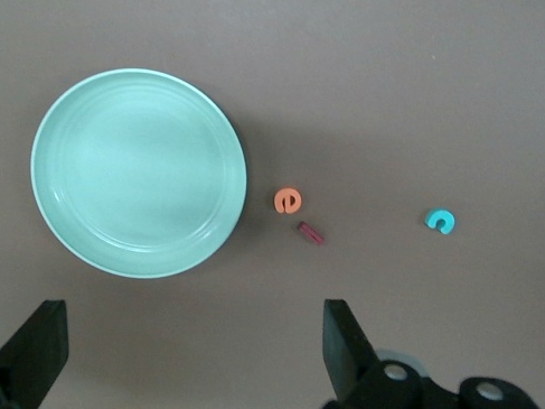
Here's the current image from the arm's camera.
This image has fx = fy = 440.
I need to center on the green plate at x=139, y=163. Shift left or right? Reply in plain English.
Horizontally, the green plate is offset from the gripper to the left.
up or down in the cam view to aim at the green plate
Reply in plain English.
In the camera picture, the jaws need to travel toward the green plate by going up.
How far should the end effector advance along its axis to be level with the green plate (cm)? Reply in plain English.
Looking down the gripper's axis, the fingertips are behind the green plate by 25.2 cm.
